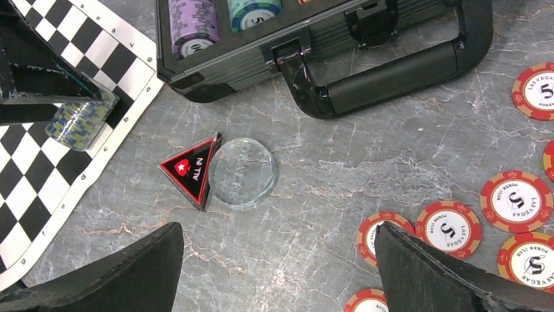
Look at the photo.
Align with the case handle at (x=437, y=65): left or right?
right

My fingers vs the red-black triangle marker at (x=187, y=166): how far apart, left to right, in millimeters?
left: 82 mm

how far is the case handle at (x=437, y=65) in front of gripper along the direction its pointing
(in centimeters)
13.6 cm

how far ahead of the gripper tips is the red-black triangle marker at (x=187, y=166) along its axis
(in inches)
5.2 in

